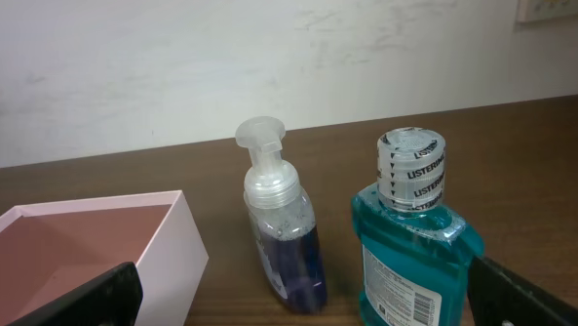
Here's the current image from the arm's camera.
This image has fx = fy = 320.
true distance the point at 50,74 to the point at 177,324	581 millimeters.
true distance the point at 146,251 to the point at 102,85	499 millimeters.
true distance the point at 446,93 to the point at 87,302	629 millimeters.
the point at 50,74 depth (from camera)	607 millimeters.
